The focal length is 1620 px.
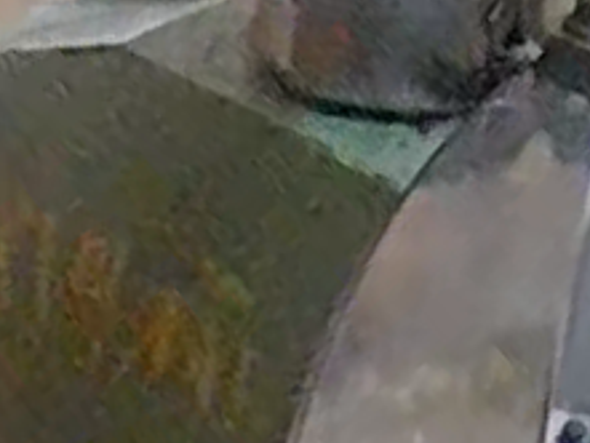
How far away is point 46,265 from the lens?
3.035 feet

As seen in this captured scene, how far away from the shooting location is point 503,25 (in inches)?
29.09

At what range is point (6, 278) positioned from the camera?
3.101ft

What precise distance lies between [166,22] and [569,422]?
40.5cm

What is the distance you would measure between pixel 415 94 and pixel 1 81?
0.821ft

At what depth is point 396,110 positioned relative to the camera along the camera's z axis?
0.76 metres

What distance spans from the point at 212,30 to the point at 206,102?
0.119ft

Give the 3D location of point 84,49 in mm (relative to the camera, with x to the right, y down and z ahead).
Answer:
(-106, -87, 839)

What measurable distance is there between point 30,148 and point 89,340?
114 mm

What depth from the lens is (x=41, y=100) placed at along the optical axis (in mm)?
864

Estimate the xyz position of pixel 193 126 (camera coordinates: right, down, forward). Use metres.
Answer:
(-0.051, -0.048, 0.831)

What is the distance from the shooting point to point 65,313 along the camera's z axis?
92.7 centimetres

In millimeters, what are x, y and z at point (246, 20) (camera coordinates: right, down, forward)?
(-23, -99, 804)

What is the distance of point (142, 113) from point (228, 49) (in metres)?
0.06

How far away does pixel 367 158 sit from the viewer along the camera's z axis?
2.493 feet

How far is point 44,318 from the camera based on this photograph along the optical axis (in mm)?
940

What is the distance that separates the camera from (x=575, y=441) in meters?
0.50
